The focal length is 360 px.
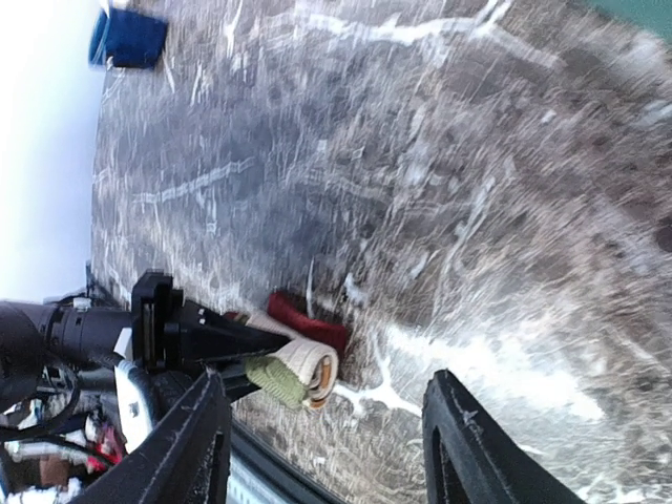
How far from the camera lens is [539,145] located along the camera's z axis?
14.3 centimetres

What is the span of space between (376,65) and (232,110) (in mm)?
145

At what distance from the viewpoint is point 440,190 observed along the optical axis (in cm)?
17.8

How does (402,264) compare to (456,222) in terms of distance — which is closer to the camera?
(456,222)

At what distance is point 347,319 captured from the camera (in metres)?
0.224

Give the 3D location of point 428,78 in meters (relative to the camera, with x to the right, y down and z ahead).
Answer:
(0.056, -0.095, 0.175)

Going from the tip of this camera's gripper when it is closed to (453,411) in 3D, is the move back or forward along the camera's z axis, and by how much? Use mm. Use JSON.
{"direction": "back", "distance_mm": 22}

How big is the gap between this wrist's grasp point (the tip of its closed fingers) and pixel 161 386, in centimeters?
9.3

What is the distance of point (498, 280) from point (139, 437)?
6.98 inches

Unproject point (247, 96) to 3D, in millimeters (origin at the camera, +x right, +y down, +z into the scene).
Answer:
(-65, -130, 274)

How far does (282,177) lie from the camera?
25.3cm

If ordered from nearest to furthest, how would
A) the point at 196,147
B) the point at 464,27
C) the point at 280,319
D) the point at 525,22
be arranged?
the point at 525,22
the point at 464,27
the point at 280,319
the point at 196,147

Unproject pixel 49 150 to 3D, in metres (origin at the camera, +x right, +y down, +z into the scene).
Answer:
(-0.563, -0.209, 0.566)

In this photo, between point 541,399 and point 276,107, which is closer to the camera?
point 541,399

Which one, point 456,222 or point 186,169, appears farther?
point 186,169

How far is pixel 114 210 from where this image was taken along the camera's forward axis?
0.513m

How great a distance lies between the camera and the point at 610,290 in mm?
126

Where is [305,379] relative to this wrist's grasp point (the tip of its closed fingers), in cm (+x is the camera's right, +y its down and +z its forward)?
(-1.3, 4.0, 11.0)

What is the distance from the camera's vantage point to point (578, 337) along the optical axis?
0.448 ft

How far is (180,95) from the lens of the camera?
0.352 meters

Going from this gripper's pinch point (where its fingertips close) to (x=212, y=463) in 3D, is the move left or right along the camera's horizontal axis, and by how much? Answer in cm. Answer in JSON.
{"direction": "left", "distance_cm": 2.5}

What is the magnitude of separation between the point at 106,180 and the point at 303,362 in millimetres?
544

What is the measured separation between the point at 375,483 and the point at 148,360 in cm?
17.4

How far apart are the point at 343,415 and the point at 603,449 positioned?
16.7cm

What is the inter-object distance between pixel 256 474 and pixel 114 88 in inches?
24.88

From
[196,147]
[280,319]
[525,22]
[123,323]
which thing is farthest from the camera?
[196,147]

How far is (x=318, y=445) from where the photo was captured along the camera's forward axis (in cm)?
25.1
